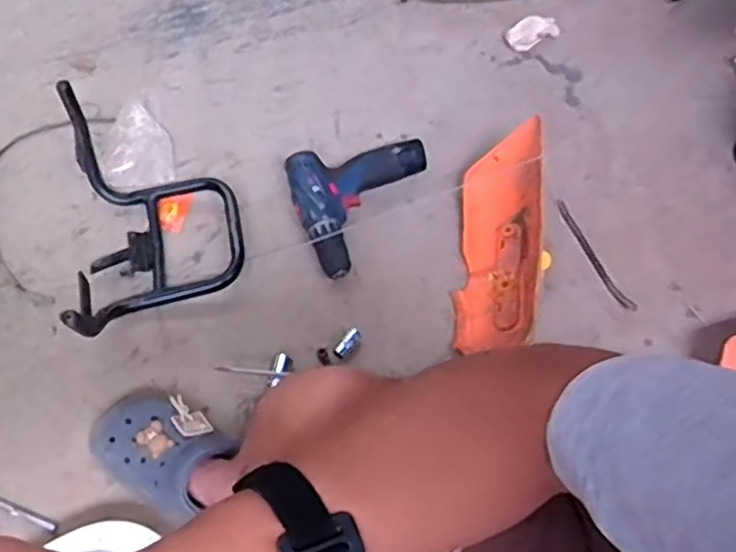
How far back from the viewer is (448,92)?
1096 mm

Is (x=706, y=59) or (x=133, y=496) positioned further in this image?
(x=706, y=59)

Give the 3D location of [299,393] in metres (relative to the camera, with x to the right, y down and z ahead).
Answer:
(-0.040, 0.068, 0.399)

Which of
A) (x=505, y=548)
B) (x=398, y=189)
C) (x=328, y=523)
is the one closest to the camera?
(x=328, y=523)

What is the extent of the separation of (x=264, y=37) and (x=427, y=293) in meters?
0.49

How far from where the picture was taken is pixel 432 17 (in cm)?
115.9

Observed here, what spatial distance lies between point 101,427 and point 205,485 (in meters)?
0.15

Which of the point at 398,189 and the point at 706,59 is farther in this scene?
the point at 706,59

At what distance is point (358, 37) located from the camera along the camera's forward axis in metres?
1.12

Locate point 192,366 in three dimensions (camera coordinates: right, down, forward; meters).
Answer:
(-0.220, 0.113, 0.849)

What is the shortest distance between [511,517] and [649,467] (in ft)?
0.28

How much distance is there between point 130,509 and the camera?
74.7 cm

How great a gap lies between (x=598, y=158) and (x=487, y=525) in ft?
2.69

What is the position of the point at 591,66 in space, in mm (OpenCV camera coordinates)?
(323, -310, 1155)

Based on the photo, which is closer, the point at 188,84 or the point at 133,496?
the point at 133,496

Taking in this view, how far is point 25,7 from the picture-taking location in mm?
1086

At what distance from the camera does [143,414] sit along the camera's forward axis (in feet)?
2.49

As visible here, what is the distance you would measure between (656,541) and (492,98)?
0.90 metres

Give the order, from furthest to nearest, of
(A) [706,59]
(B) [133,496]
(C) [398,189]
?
(A) [706,59] > (C) [398,189] > (B) [133,496]

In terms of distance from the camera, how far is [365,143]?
3.395ft

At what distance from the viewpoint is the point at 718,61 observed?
3.969 feet

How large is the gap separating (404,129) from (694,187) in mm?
408

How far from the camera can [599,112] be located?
1.11 meters
